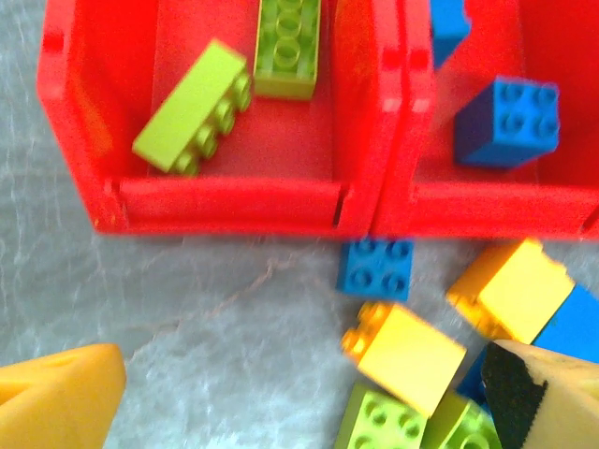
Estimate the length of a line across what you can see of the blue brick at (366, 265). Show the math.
Physical size ≈ 3.4 cm
Opposite edges: (340, 262), (410, 271)
Size in pixels = √((410 − 340)² + (271 − 262)²) = 71 px
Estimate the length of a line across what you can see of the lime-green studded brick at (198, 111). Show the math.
Physical size ≈ 3.4 cm
Opposite edges: (172, 92), (226, 133)
Size in pixels = √((226 − 172)² + (133 − 92)²) = 68 px
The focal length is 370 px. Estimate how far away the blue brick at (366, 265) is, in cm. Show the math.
Distance from the camera = focal length × physical size ÷ size in pixels = 370 × 3.4 ÷ 71 = 17.7 cm
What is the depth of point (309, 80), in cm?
18.7
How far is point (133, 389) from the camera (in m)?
0.175
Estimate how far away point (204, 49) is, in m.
0.205
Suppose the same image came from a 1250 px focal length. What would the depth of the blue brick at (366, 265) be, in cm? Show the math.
Distance from the camera = focal length × physical size ÷ size in pixels = 1250 × 3.4 ÷ 71 = 59.9 cm
